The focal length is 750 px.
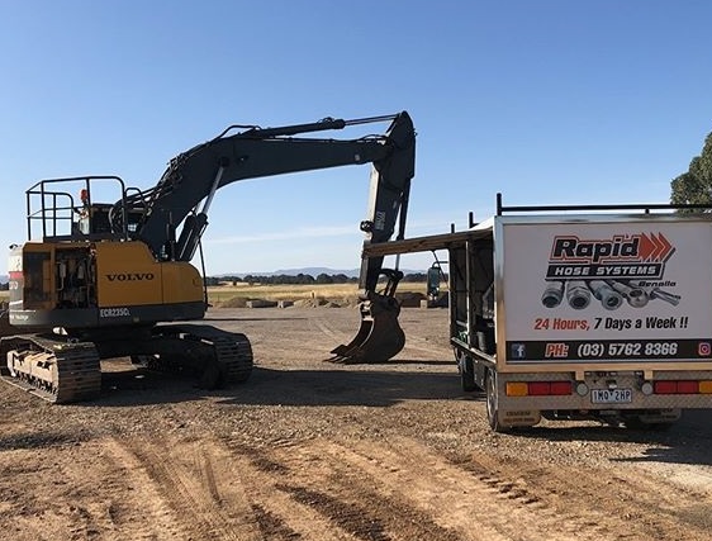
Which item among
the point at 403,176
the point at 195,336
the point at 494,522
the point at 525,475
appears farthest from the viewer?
the point at 403,176

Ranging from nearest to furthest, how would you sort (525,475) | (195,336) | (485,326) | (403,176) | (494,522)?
(494,522)
(525,475)
(485,326)
(195,336)
(403,176)

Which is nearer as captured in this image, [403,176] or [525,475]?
[525,475]

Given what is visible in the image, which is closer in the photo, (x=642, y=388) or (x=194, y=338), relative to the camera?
(x=642, y=388)

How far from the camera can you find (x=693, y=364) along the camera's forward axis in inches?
327

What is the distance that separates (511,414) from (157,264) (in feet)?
26.0

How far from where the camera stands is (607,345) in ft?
27.6

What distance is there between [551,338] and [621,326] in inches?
30.9

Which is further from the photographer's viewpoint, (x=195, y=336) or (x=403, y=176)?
(x=403, y=176)

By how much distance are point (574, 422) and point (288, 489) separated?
4624 mm

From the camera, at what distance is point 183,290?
47.0 feet

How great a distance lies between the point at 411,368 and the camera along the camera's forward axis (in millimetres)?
16844

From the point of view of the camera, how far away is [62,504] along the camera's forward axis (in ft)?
22.9

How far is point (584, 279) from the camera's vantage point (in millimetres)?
8430

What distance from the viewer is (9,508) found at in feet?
22.7

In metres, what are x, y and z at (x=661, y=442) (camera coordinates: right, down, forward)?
(3.64, 2.05, 8.86)

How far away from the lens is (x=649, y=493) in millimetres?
6820

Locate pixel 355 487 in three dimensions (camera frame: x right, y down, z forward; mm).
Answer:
(-6, 2091, 7241)

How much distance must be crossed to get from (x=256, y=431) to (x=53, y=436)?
2.72m

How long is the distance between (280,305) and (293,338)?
27591 mm

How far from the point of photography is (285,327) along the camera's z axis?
104ft

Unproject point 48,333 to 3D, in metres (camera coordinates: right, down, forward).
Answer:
(-6.13, 1.27, 15.13)

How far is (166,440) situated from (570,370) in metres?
5.12
